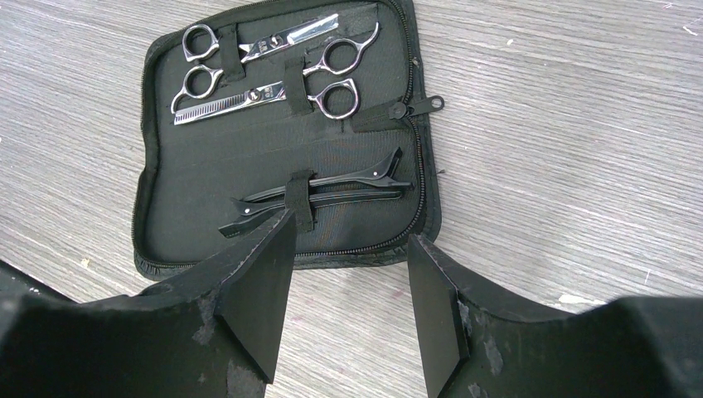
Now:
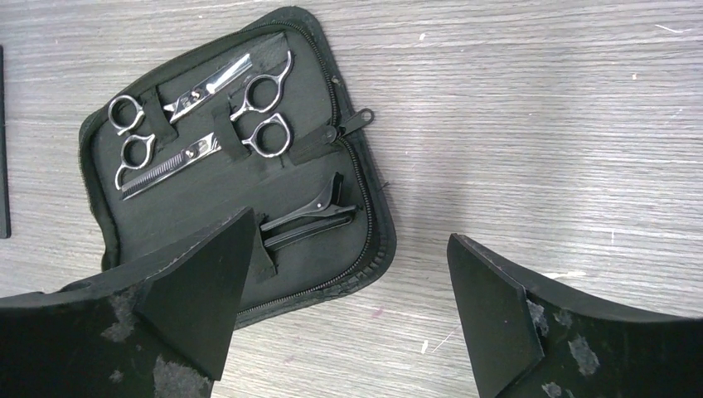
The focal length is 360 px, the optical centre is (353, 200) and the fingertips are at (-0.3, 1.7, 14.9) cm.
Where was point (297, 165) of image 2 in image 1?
[357, 133]
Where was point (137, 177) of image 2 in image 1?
[194, 105]
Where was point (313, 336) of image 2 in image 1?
[327, 301]
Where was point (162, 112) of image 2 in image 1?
[237, 50]
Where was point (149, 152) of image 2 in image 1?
[213, 85]
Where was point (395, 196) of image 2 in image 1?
[443, 187]
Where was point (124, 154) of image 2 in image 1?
[187, 81]
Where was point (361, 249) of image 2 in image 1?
[404, 227]
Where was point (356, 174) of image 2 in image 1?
[415, 154]
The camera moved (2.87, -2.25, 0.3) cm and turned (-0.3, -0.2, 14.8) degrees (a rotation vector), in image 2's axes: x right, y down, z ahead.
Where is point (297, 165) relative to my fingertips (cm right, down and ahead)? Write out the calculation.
In image 1: (357, 133)
Lens distortion: small
Corrected for the turn = (357, 133) rotated by (0.3, 0.2, -14.8) degrees = (341, 132)
Disparity in x = 341 - 297 = 44 px
Pixels from centre = 341 - 353 = -12 px
Depth = (focal length × move right - pixels from centre × move ahead) / disparity = (360 × 2.87 - (-12) × 0.3) / 44 = (1033.2 - (-3.6)) / 44 = 1036.8 / 44 = 23.6 cm
Right of the camera = (x - centre x) × depth / focal length = (297 - 353) × 23.6 / 360 = -3.7 cm
Down from the camera = (y - centre y) × depth / focal length = (165 - 200) × 23.6 / 360 = -2.3 cm
Offset = (right, down, depth) - fingertips = (-3.7, -2.3, 23.6) - (-0.3, 1.7, 14.9) = (-3.4, -4.0, 8.7) cm
Between the fingers? no
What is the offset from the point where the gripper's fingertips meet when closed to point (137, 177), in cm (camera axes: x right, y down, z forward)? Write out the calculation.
In image 1: (194, 105)
Lens distortion: small
Corrected for the turn = (194, 105) rotated by (0.3, 0.2, -14.8) degrees = (176, 147)
Disparity in x = 176 - 137 = 39 px
Pixels from centre = 176 - 353 = -177 px
Depth = (focal length × move right - pixels from centre × move ahead) / disparity = (360 × 2.87 - (-177) × 0.3) / 39 = (1033.2 - (-53.1)) / 39 = 1086.3 / 39 = 27.9 cm
Right of the camera ≈ -16.9 cm
Down from the camera ≈ -1.8 cm
Offset = (right, down, depth) - fingertips = (-16.9, -1.8, 27.9) - (-0.3, 1.7, 14.9) = (-16.6, -3.5, 13.0) cm
Between the fingers? no
